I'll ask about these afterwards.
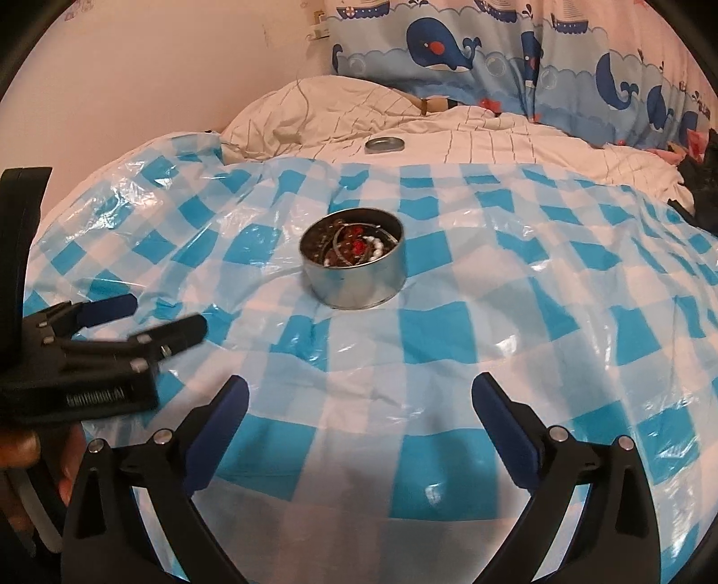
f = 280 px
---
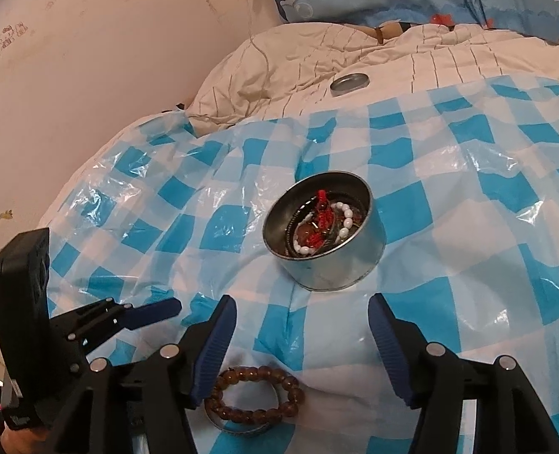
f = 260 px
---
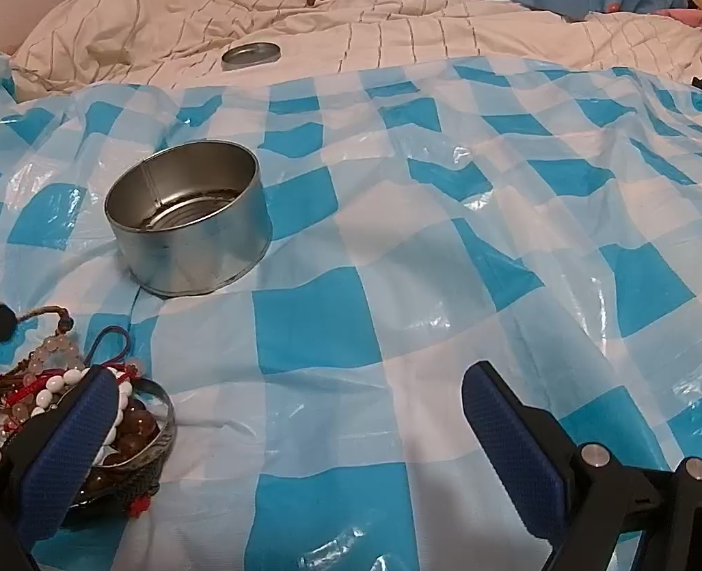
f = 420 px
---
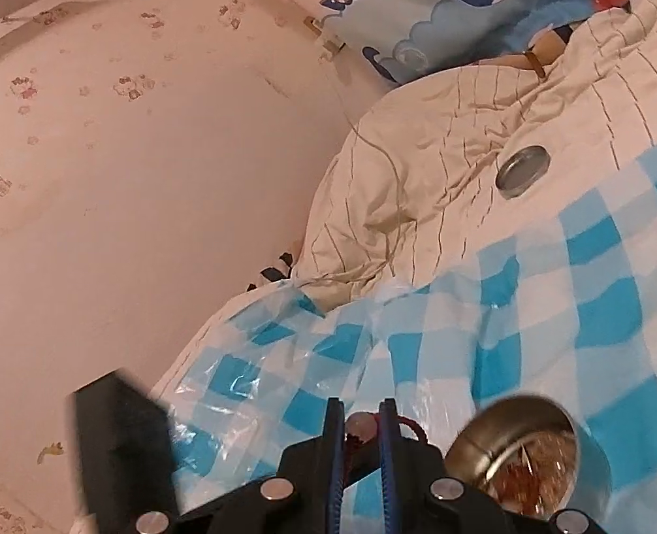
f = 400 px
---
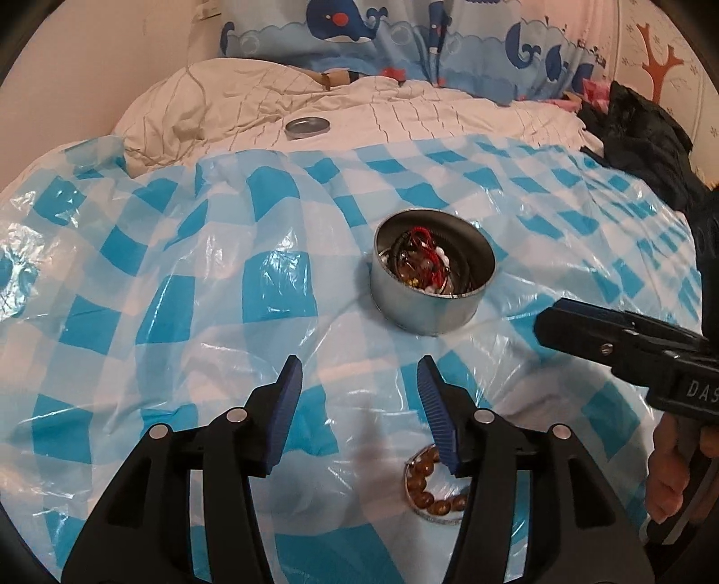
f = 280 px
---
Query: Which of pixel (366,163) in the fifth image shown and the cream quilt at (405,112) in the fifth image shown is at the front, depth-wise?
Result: pixel (366,163) in the fifth image shown
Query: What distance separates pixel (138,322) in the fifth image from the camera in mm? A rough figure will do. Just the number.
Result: 174
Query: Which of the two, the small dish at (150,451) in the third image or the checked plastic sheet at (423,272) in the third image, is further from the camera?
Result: checked plastic sheet
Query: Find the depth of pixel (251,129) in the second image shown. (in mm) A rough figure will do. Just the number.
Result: 368
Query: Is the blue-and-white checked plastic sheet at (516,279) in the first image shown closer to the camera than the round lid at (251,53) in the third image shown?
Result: yep
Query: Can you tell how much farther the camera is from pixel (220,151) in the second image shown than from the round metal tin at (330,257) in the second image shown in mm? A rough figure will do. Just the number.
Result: 316
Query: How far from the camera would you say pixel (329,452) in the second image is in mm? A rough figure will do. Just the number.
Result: 109
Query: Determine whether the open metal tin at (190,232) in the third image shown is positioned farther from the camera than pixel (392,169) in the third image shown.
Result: nope
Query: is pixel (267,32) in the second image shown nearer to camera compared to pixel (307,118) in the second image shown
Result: nope
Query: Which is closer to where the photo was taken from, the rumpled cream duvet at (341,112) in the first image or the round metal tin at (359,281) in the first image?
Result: round metal tin
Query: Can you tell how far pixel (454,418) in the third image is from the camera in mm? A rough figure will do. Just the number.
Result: 163
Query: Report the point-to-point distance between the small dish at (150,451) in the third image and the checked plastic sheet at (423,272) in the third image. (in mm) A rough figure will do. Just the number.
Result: 146
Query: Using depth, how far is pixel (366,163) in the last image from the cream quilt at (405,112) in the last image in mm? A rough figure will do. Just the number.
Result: 334
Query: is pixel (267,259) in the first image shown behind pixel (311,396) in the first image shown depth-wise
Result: yep
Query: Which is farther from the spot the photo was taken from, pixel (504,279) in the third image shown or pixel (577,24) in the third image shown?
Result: pixel (577,24) in the third image shown
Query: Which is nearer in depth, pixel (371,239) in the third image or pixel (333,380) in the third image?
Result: pixel (333,380) in the third image
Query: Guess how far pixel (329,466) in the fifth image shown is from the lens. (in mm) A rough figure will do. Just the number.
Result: 138
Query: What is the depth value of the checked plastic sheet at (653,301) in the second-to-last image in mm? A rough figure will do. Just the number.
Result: 207
